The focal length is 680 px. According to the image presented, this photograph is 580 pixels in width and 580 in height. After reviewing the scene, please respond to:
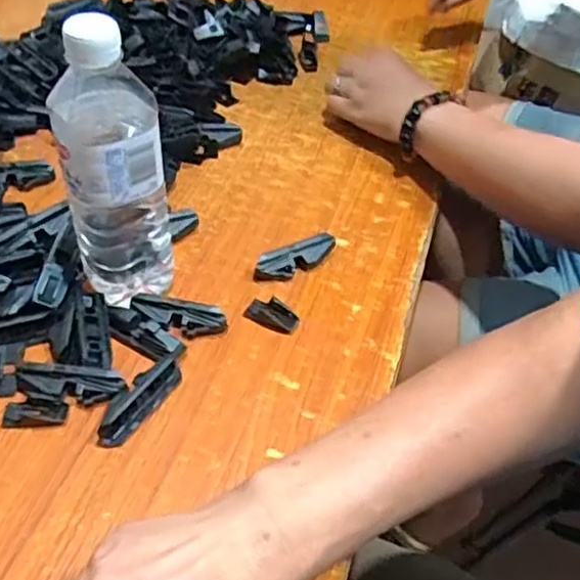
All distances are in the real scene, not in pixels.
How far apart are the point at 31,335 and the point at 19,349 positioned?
1.4 cm

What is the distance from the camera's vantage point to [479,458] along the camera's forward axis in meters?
0.339

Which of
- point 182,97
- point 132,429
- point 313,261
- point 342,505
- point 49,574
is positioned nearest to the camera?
point 342,505

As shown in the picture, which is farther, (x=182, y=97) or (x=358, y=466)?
(x=182, y=97)

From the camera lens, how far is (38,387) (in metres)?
0.458

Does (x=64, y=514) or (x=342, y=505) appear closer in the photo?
(x=342, y=505)

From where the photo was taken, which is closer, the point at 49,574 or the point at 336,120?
the point at 49,574

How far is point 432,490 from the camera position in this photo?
332 millimetres

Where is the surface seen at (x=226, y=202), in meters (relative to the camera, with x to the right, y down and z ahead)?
(-0.058, -0.081, 0.622)

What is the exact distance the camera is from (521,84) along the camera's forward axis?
972mm

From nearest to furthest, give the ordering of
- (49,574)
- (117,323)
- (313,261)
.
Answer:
(49,574) < (117,323) < (313,261)

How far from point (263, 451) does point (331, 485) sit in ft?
0.420

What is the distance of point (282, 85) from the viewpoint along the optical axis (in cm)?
77.8

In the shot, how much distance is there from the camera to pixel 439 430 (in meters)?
0.339

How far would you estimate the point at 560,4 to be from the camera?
1.056 m

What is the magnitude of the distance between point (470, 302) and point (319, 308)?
0.199 metres

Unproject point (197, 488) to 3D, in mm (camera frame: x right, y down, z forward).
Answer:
(-57, 123, 424)

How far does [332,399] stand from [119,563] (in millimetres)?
203

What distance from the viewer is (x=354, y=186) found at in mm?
650

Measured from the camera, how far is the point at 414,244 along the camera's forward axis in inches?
23.34

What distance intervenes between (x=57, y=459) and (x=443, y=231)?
759 millimetres

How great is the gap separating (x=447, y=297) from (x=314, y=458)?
36.8 cm

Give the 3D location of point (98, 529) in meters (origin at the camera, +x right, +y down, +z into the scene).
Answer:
(-0.112, 0.141, 0.401)
